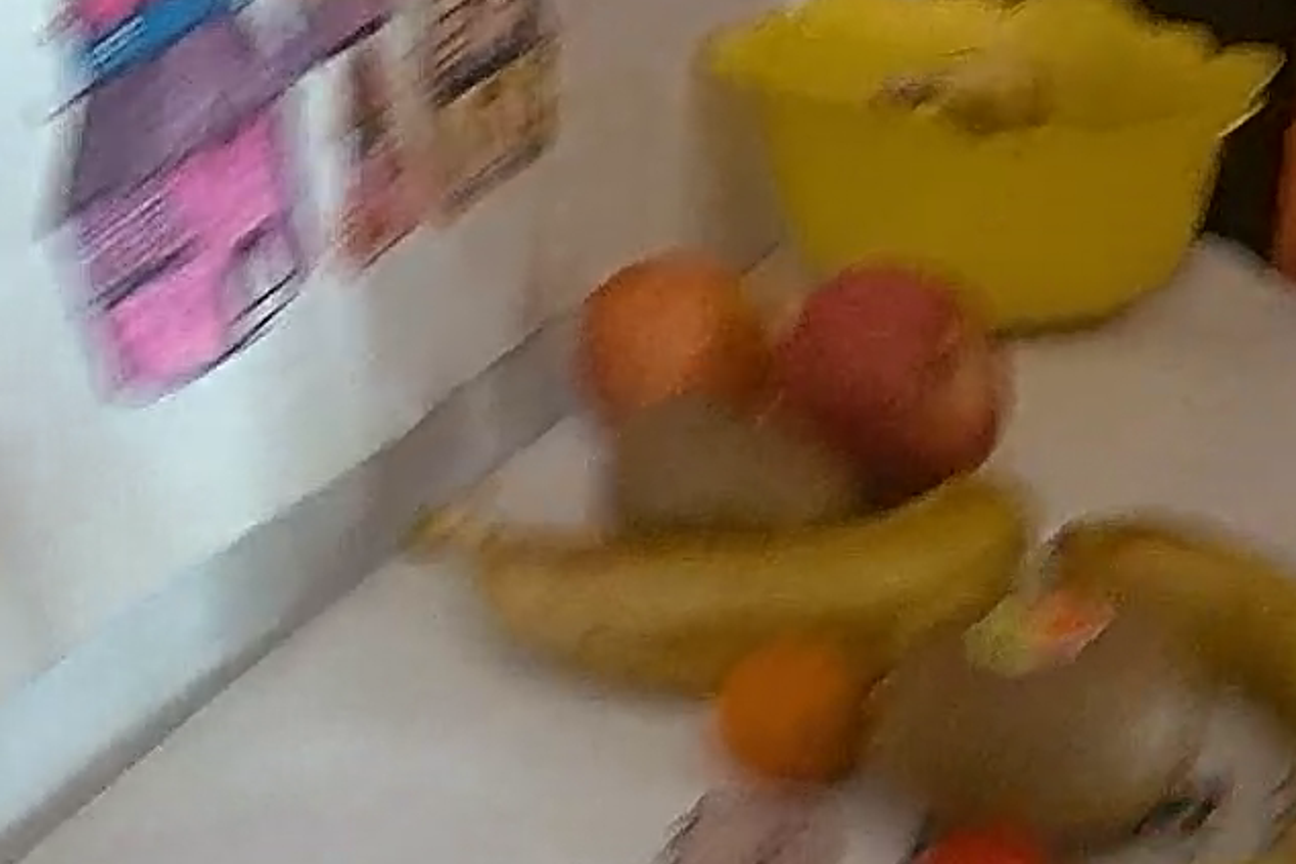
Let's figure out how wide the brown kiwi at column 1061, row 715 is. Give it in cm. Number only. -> 4.5
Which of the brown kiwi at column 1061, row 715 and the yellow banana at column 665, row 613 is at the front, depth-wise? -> brown kiwi
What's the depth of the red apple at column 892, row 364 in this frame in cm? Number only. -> 41.8
